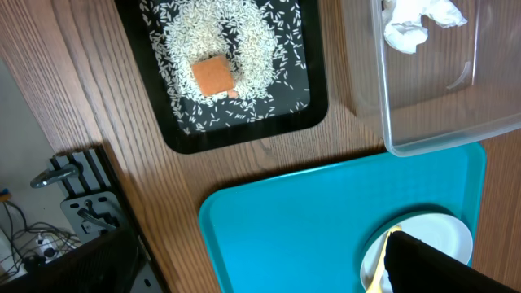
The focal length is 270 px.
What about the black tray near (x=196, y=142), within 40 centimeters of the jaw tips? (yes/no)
Yes.
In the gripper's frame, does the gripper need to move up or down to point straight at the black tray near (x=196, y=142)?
Down.
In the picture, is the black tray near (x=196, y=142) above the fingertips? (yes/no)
Yes.
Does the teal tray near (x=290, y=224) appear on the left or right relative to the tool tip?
Right.
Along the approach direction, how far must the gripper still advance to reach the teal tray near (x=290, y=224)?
9.1 inches.
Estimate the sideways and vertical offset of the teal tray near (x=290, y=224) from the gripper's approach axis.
1.7 inches to the right, 8.0 inches down.
